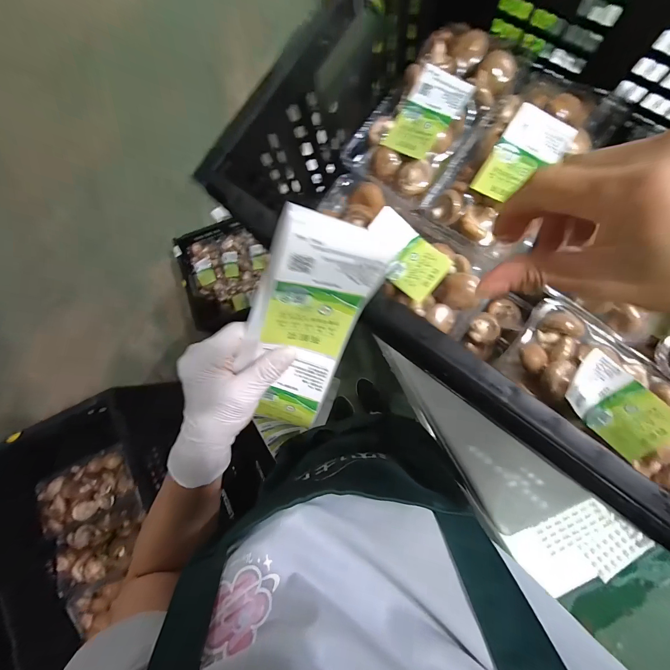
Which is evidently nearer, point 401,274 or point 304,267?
point 304,267

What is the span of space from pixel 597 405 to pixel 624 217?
0.260 m

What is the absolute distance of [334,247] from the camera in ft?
0.546

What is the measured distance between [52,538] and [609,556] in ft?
4.360

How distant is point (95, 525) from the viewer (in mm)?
631

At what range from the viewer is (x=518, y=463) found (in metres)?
0.393

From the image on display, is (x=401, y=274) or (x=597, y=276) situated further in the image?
(x=401, y=274)

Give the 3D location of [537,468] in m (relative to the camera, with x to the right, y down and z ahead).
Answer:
(0.257, 0.170, 0.390)

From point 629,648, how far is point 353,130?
1830 millimetres

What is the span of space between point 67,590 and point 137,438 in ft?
1.370

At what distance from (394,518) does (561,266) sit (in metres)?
0.197

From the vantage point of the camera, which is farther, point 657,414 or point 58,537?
point 58,537

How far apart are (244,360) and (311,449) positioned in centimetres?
33.8

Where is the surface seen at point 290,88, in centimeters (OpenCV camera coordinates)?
(-3.9, -21.6, 26.8)

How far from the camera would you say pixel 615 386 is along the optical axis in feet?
0.963

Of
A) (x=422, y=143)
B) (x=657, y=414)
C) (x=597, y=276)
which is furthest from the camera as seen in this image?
(x=422, y=143)

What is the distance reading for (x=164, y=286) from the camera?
160.4cm

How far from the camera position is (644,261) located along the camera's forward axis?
12.6 centimetres

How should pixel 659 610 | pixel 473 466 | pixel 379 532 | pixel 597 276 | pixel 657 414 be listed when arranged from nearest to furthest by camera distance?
pixel 597 276 < pixel 379 532 < pixel 657 414 < pixel 473 466 < pixel 659 610

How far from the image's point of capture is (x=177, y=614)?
0.198 metres

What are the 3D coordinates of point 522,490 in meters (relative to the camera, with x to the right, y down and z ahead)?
(0.239, 0.199, 0.392)

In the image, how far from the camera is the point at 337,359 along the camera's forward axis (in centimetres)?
23.6

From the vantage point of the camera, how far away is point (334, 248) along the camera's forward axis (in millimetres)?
166
